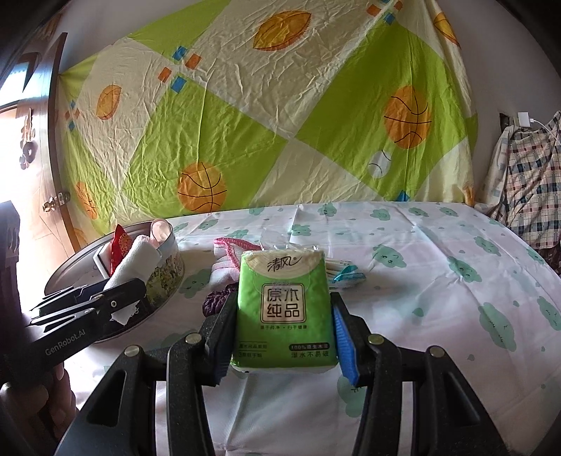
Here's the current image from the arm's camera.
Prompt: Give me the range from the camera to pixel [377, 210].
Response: 446 mm

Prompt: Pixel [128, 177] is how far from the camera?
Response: 522 mm

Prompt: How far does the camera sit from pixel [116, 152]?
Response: 483 mm

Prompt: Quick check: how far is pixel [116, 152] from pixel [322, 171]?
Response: 628 mm

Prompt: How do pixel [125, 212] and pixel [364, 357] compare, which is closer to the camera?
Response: pixel [364, 357]

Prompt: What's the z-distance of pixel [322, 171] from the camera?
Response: 501 mm

